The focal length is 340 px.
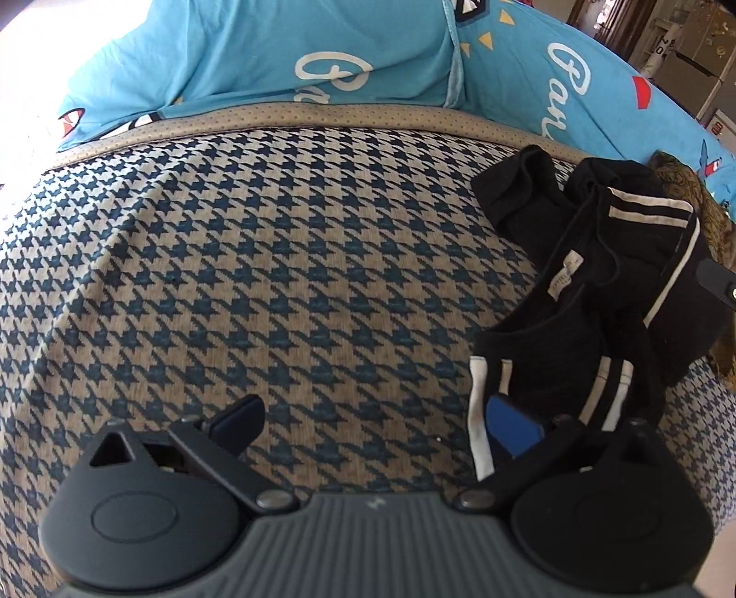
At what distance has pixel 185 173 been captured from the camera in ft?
0.740

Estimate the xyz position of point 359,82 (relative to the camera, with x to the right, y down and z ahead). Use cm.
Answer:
(-1.7, -23.6, 28.7)

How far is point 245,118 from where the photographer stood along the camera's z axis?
0.855 ft

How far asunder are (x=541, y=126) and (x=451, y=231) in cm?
26.5

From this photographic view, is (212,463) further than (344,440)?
No

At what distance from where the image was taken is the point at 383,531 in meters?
0.051

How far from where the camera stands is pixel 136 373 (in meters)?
0.153

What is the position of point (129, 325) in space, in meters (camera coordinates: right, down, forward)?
(-0.146, 0.005, 0.164)

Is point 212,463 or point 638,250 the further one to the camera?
point 638,250

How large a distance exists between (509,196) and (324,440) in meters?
0.220

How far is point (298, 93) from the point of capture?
0.915 feet

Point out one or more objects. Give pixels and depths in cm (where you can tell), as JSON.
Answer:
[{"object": "black white-striped garment", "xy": [575, 322], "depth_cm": 16.4}, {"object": "small beige sewn-in label", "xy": [566, 274]}]

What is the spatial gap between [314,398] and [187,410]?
0.067 m

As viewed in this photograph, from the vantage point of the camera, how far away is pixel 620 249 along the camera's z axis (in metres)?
0.205

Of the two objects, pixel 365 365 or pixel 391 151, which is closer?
pixel 365 365

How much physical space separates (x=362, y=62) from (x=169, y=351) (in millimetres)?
310

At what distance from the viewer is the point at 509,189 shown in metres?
0.245

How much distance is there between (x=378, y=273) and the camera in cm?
21.4
